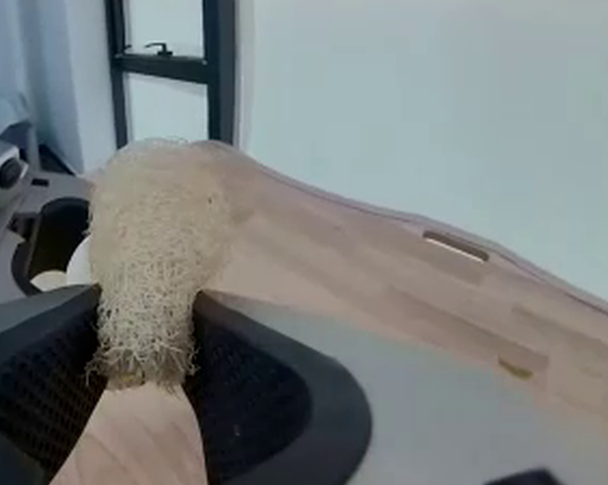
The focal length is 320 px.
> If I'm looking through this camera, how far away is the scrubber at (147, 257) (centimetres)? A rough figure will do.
9
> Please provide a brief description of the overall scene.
Two dark gripper fingers hold a pale, fibrous object above a light wood-patterned surface. A pale wall stands behind it, and a dark-framed window is visible toward the upper left.
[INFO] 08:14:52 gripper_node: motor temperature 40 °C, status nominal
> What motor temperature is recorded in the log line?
40 °C
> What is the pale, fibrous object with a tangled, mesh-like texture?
A natural loofah
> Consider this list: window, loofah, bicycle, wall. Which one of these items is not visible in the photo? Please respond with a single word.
Bicycle
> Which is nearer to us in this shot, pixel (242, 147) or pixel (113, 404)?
pixel (113, 404)
